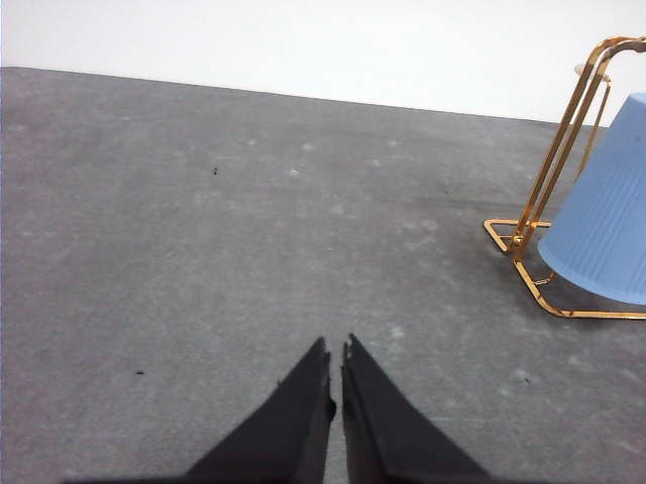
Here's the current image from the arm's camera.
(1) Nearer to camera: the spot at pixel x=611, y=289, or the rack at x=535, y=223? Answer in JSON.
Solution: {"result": "spot at pixel x=611, y=289"}
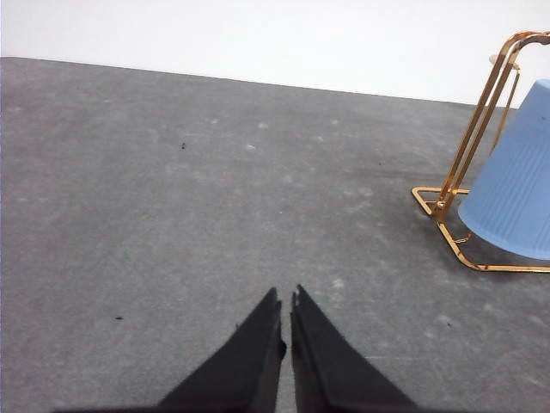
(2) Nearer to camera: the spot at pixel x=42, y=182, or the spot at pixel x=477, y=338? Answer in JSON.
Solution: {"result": "spot at pixel x=477, y=338"}
